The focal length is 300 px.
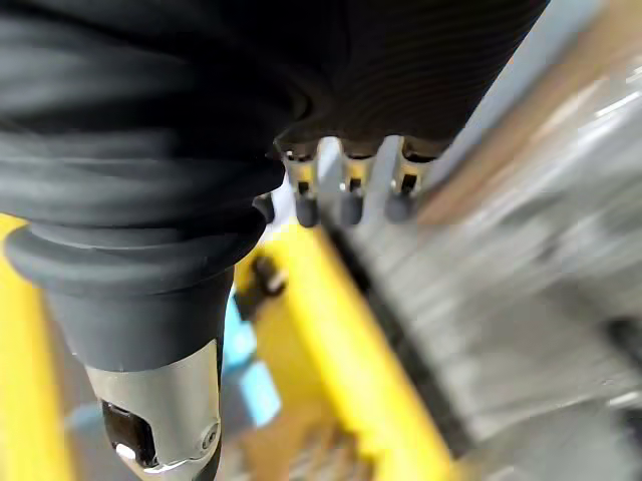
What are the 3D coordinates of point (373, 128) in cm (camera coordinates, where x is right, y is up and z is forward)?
(1.6, 3.4, 8.1)

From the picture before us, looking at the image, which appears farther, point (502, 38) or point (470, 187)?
point (470, 187)

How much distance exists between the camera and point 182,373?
0.246 feet

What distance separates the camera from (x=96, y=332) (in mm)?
63

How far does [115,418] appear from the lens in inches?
2.95

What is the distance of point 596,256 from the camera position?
0.451 meters

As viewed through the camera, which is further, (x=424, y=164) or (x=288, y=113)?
(x=424, y=164)

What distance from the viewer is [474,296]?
1.864 ft

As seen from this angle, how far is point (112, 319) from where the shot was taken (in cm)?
6.1

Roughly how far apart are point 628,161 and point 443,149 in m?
0.507

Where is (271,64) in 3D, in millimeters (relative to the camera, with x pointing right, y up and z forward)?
(-7, 31, 50)

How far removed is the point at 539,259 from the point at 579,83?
0.869 ft

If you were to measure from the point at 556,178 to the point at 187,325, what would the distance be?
590 millimetres

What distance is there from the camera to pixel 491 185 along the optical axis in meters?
0.535

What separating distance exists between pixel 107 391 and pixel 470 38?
11.1 centimetres

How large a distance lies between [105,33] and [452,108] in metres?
0.077

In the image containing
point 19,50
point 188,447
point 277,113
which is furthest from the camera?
point 188,447

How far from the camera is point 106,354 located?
0.216ft

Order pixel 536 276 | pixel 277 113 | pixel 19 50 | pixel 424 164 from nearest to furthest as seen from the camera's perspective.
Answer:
pixel 19 50, pixel 277 113, pixel 424 164, pixel 536 276

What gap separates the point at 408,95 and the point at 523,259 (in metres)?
0.553

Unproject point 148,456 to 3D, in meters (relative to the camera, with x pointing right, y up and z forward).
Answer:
(-0.043, -0.053, 0.079)

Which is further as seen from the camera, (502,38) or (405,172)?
(405,172)

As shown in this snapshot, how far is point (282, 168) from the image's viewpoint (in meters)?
0.075
